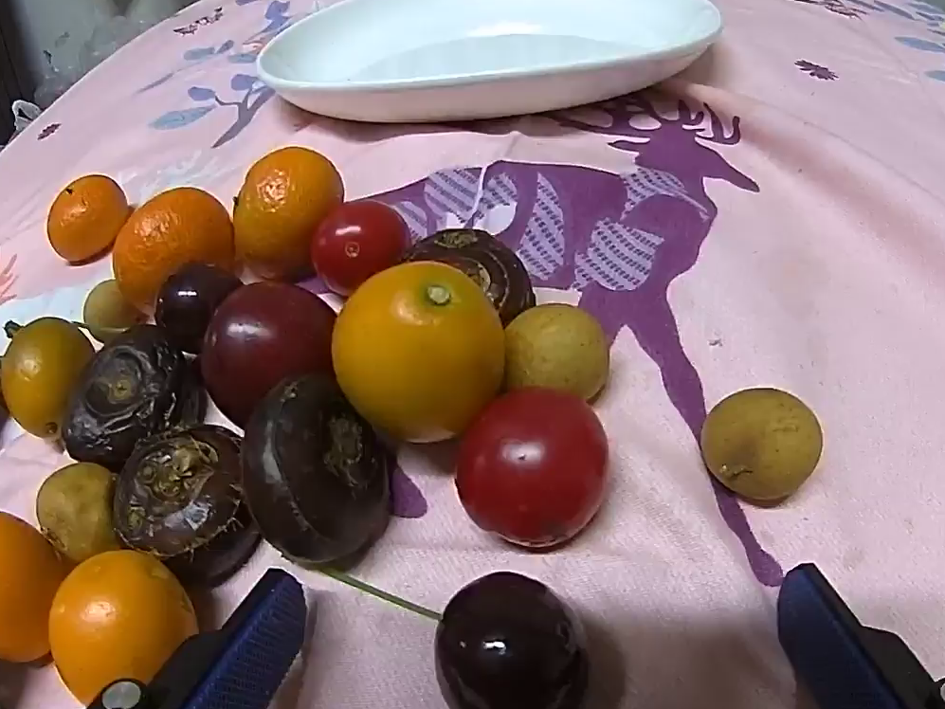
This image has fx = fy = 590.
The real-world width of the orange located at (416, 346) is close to 3 cm.
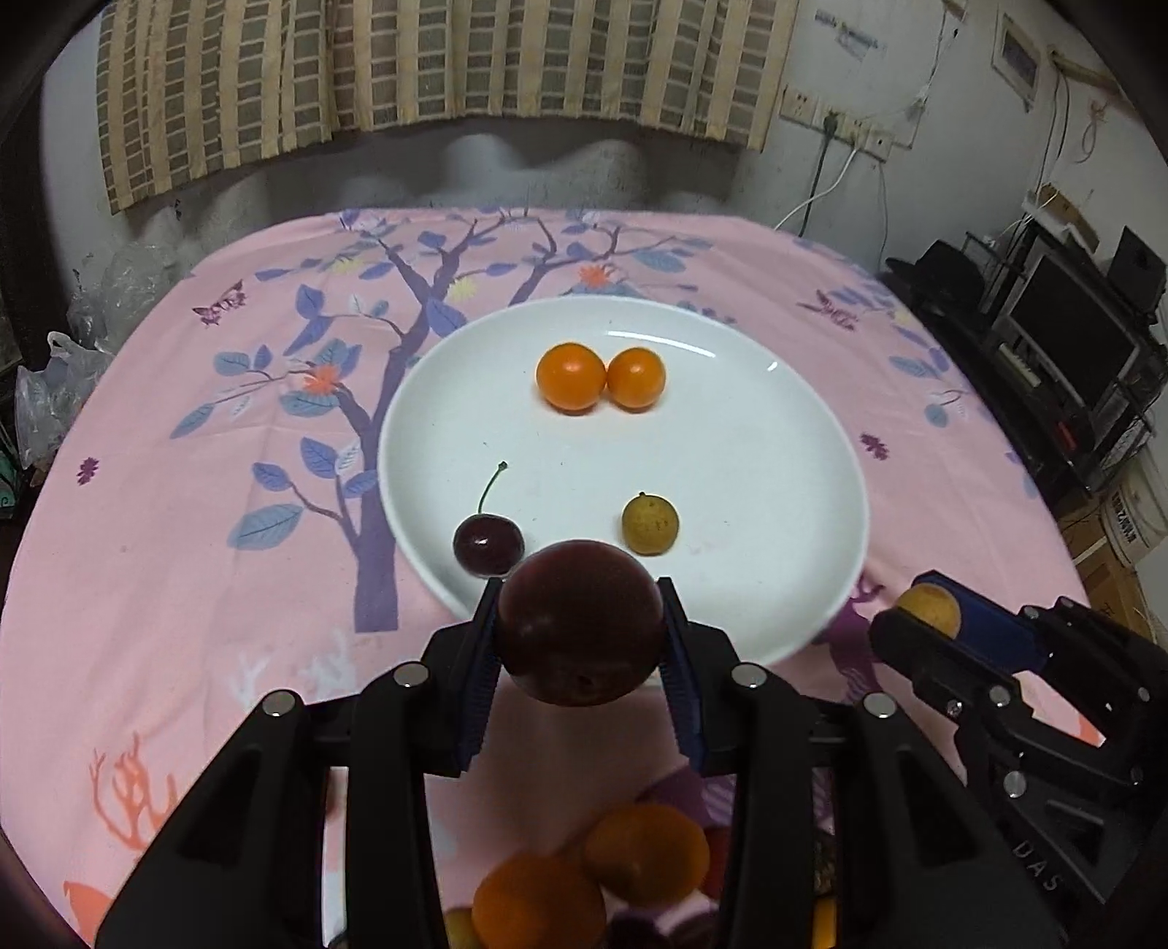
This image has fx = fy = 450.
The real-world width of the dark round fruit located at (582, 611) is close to 4 cm.
